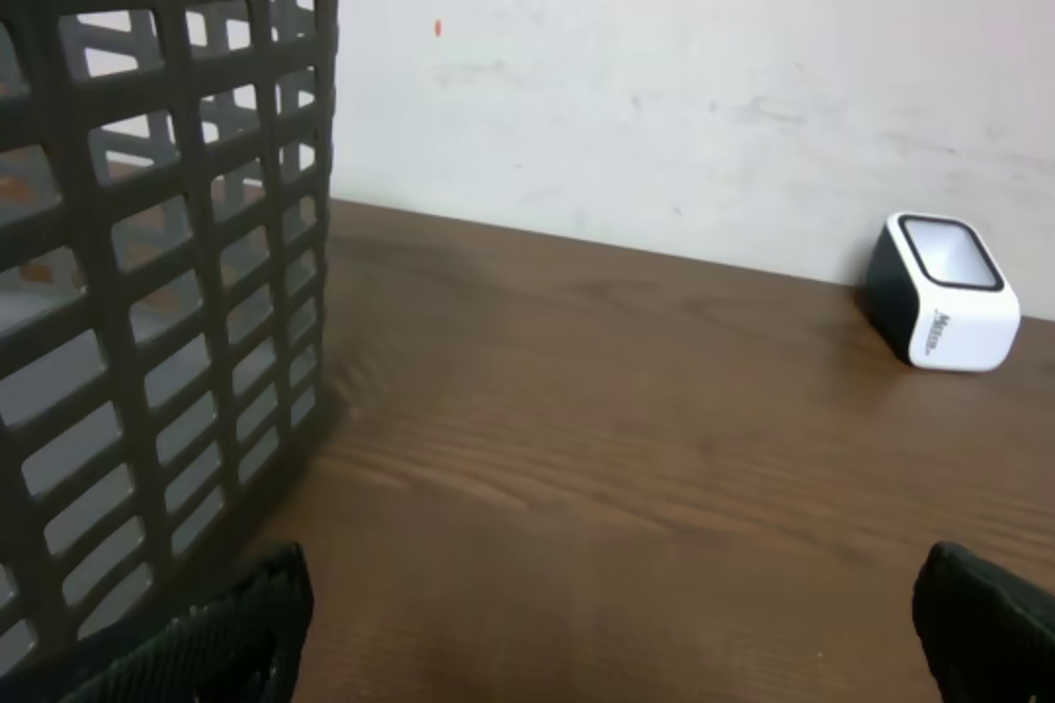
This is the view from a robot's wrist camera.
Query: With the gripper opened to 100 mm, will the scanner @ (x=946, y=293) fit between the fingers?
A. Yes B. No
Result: B.
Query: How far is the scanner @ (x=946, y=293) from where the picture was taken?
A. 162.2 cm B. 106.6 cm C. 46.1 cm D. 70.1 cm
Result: C.
